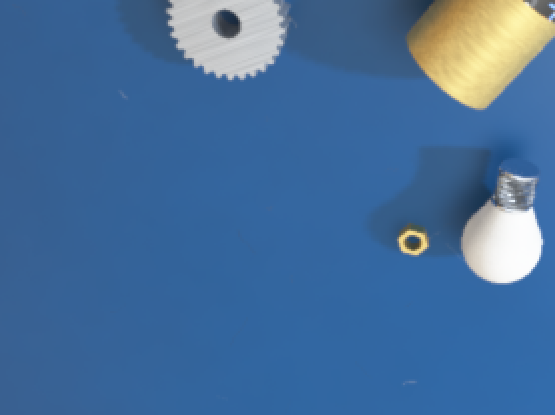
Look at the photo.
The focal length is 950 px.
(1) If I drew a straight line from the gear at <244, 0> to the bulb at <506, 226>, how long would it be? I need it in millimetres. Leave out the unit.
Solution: 110
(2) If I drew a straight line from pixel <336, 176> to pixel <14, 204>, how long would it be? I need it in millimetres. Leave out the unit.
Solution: 122
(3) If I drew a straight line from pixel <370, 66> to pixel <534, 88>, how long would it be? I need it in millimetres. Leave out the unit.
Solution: 54
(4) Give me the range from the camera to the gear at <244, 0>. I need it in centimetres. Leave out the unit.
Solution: 29.8
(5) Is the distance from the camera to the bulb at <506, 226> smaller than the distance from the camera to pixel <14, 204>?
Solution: Yes.
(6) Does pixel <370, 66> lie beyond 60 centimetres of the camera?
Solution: No.
